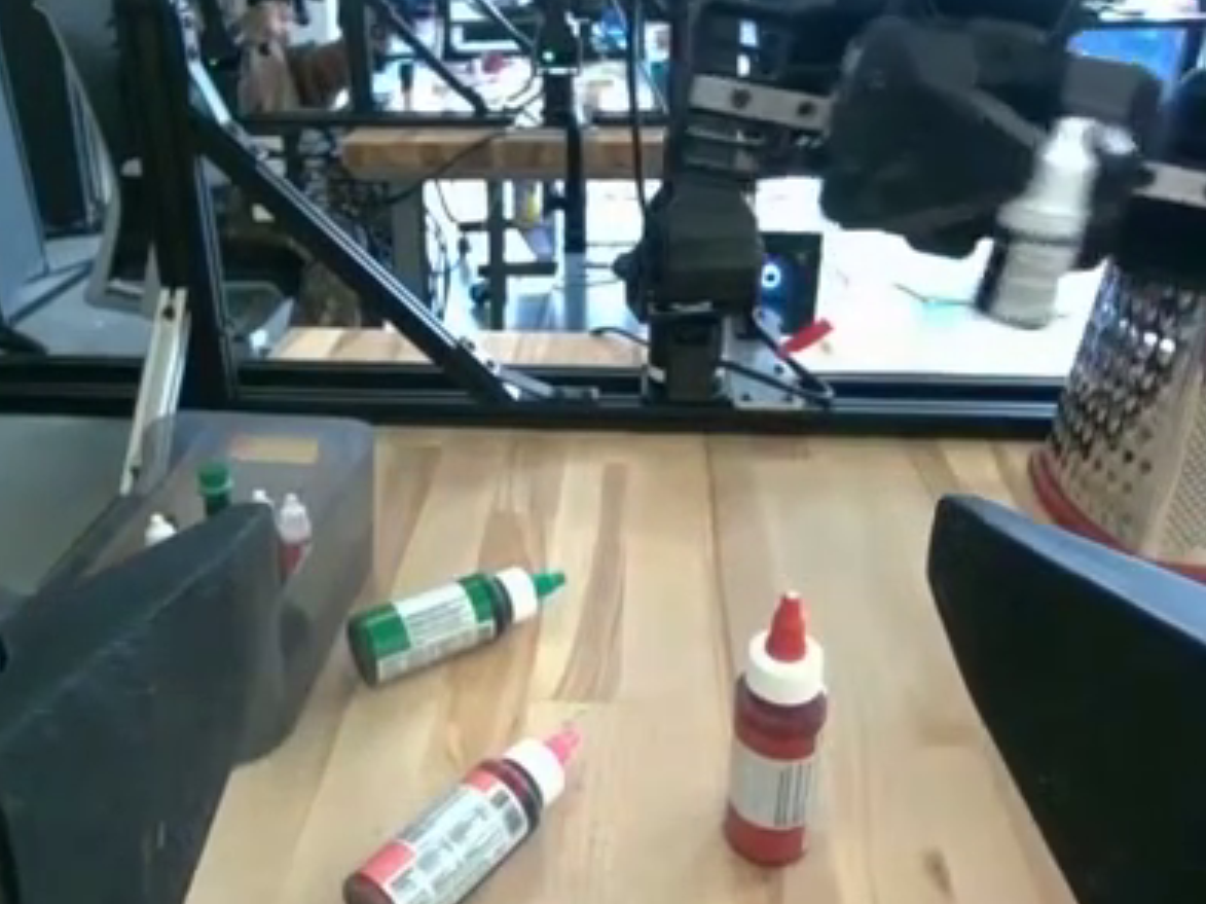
1. Any idea how wide the tiny red-capped bottle at (x=781, y=686) is (centimetres)? Roughly is fine.
It's about 3 centimetres across.
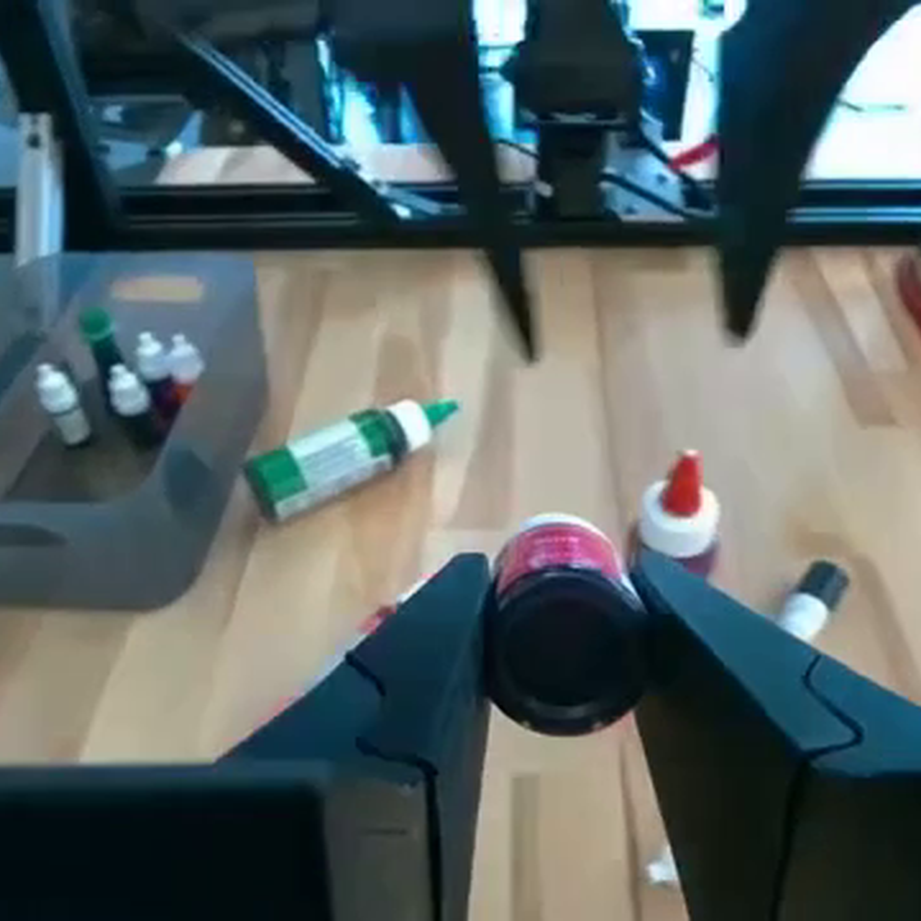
2. Any idea how wide the green-striped bottle is (centimetres)? Roughly is fine.
It's about 3 centimetres across.
